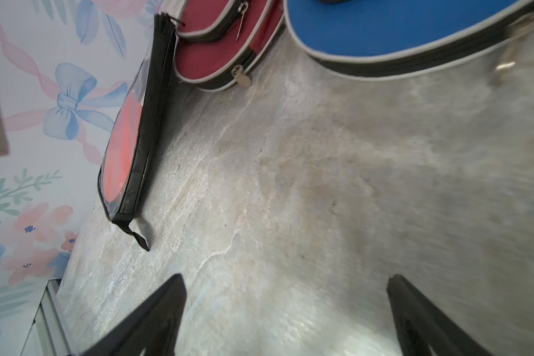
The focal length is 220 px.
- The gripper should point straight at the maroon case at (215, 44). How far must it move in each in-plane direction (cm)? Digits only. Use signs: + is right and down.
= [-8.6, -9.1]
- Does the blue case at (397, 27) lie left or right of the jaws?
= right
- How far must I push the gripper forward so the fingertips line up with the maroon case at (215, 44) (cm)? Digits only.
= 20.1
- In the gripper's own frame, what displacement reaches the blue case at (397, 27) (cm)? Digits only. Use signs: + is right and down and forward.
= [6.1, -9.8, 8.5]
